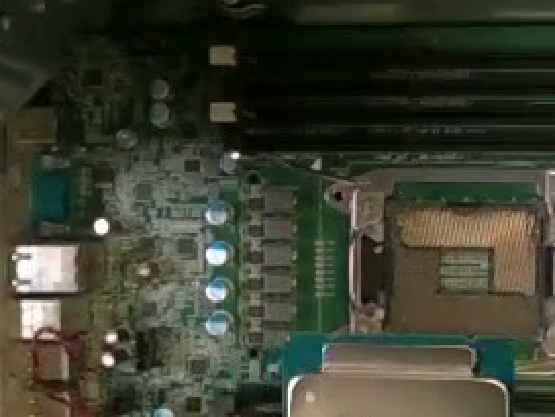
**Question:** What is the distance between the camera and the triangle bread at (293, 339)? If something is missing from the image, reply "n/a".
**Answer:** n/a

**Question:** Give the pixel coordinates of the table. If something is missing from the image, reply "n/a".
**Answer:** n/a

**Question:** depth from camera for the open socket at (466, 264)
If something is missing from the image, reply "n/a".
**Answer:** 29.0 cm

